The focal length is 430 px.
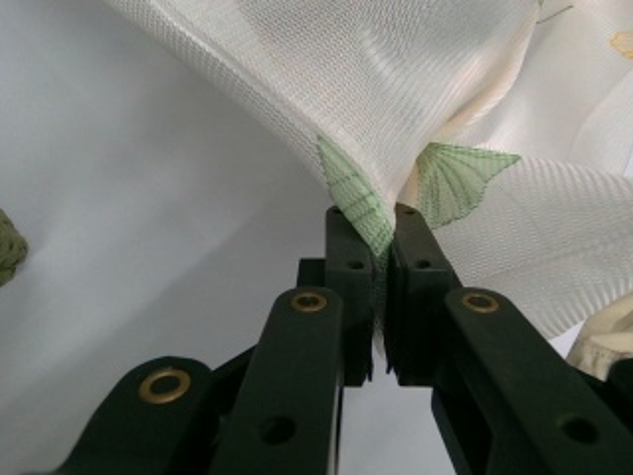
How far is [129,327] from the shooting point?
0.12 m

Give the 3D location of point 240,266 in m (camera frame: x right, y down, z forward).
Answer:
(-0.023, 0.009, 0.131)

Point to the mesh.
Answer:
(396, 80)

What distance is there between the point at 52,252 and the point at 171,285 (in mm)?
31

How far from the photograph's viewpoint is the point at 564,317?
111 mm

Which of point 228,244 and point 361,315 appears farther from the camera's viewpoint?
point 228,244

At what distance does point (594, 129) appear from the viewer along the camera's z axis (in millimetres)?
193

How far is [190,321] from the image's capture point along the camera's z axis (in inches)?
4.83

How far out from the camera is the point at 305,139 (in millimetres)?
97

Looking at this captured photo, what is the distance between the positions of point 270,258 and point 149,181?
0.04 meters

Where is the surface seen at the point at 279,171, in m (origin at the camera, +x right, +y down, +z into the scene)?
(-0.012, -0.022, 0.144)

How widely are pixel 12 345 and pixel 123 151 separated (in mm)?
58

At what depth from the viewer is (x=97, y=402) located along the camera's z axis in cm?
11.0

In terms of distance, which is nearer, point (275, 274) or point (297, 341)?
point (297, 341)

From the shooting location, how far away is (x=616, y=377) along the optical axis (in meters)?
0.06

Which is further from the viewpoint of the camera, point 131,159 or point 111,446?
point 131,159

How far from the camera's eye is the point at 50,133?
123 millimetres

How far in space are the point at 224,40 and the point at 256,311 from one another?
7.4cm
